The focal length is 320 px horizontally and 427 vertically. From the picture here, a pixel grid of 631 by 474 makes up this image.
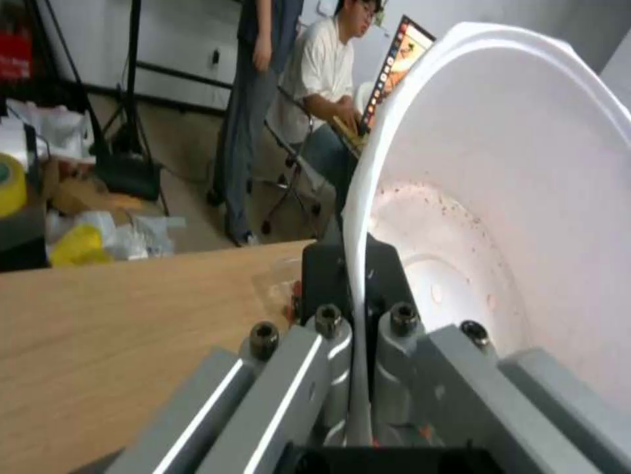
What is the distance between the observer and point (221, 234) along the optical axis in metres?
2.054

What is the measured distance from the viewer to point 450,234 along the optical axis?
0.219 meters

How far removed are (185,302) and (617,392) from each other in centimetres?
59.6

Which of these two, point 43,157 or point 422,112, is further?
point 43,157

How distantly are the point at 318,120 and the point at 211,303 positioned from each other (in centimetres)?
148.8

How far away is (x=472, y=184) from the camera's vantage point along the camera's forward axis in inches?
8.49

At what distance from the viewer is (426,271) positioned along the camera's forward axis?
0.210 metres

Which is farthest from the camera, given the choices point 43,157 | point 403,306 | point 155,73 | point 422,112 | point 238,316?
point 155,73

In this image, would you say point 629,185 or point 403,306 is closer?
point 403,306

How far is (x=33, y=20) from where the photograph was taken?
71.55 inches

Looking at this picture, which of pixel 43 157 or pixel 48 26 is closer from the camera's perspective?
pixel 43 157

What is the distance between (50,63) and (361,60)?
2.448 metres

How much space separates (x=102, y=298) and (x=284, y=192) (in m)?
1.936

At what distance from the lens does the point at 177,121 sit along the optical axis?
105.14 inches

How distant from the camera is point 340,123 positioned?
1679 millimetres

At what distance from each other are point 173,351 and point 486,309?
48.7 cm

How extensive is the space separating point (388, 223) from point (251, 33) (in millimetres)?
1608

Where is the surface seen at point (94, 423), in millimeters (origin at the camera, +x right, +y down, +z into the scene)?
(-294, 185, 424)

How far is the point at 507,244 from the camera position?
0.729ft

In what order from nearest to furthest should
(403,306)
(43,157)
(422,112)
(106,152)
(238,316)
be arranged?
(403,306)
(422,112)
(238,316)
(43,157)
(106,152)

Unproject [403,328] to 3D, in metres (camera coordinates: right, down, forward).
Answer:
(0.026, 0.019, 0.093)

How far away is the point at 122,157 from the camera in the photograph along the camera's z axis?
1.900 meters

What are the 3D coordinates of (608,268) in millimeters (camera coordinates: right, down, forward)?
(178, 13, 191)
